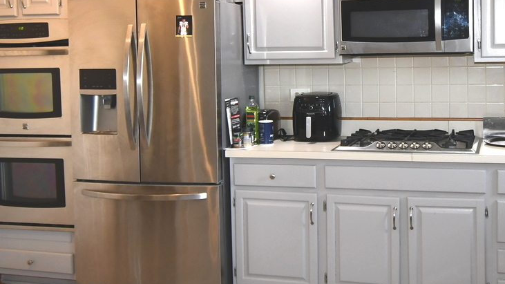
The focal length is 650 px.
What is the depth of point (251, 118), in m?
3.903
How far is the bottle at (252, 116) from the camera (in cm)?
394.2
